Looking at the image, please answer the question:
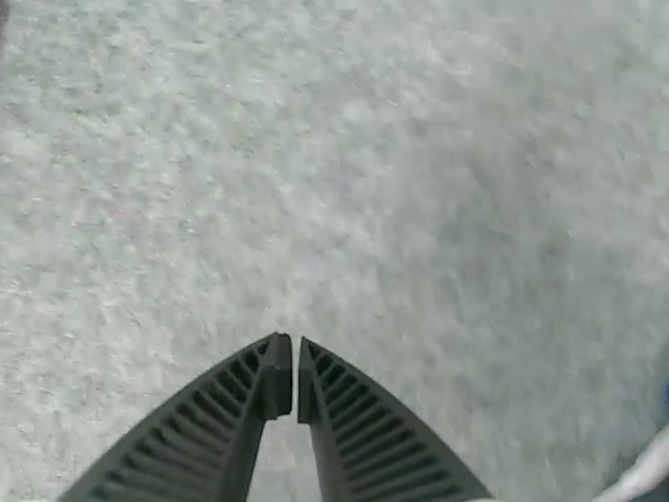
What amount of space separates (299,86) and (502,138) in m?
0.099

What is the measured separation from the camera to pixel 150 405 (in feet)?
0.791

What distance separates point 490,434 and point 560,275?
8.4 cm

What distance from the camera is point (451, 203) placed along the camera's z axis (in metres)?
0.255

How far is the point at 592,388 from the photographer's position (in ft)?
0.870

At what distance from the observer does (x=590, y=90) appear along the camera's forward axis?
10.28 inches

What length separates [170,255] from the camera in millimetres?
241

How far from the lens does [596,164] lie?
262mm

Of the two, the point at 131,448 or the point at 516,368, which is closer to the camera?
the point at 131,448

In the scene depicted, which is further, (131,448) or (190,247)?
(190,247)

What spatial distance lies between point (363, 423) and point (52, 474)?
20.0 centimetres

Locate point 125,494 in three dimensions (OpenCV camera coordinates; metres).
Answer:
(-0.032, 0.037, 0.080)

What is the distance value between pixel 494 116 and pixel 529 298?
8.9 cm

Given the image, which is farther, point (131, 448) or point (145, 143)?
point (145, 143)

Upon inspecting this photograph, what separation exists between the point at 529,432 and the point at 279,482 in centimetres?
12.3

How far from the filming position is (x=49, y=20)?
0.766 feet

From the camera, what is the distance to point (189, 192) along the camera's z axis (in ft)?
0.792

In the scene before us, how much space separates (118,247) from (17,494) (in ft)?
0.391

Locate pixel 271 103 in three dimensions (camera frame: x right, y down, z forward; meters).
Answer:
(-0.029, -0.067, 0.245)

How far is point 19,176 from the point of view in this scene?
233 mm

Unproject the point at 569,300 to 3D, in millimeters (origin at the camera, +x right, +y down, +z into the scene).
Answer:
(115, 24, 262)
